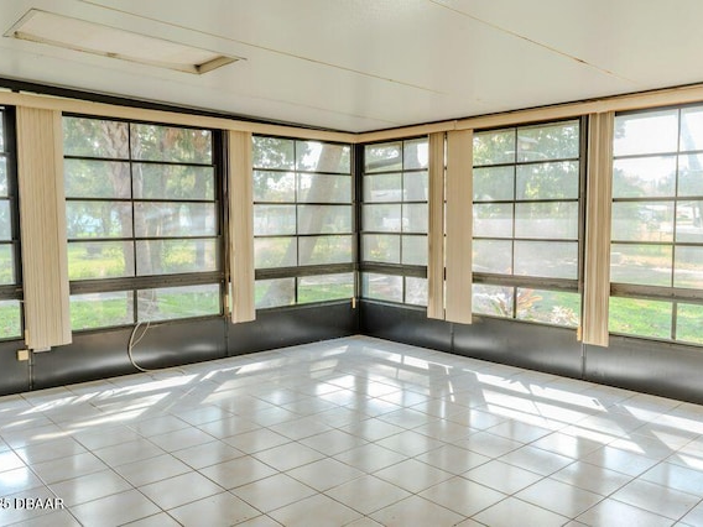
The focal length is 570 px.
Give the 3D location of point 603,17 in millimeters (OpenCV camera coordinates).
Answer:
(1385, -1351, 3110)

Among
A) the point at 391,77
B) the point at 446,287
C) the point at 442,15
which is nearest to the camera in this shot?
the point at 442,15

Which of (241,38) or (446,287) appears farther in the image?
(446,287)

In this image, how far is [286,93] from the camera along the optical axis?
5.10 meters

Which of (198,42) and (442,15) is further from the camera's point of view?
(198,42)

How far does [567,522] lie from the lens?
2903 millimetres

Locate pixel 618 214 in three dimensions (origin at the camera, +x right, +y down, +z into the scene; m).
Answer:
(2.46, -0.45, 5.22)

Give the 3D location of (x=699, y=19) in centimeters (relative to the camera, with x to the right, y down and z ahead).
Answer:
(193, -135, 313)

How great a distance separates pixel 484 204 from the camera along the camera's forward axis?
623 centimetres

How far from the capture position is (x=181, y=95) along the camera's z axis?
525cm

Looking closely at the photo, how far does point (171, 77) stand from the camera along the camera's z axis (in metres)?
4.55

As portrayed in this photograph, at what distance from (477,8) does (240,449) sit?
3.08 metres

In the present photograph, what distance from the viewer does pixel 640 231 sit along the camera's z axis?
5105 millimetres

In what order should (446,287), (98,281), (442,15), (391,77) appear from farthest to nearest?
(446,287)
(98,281)
(391,77)
(442,15)

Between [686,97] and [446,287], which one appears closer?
[686,97]

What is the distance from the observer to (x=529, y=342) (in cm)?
587

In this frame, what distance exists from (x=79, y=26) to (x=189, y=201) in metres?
2.70

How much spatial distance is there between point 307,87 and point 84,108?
204 centimetres

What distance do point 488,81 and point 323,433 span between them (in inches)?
119

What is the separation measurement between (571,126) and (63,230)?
4827mm

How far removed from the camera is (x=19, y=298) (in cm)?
499

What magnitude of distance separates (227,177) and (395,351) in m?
2.77

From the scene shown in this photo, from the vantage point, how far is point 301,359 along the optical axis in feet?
20.8
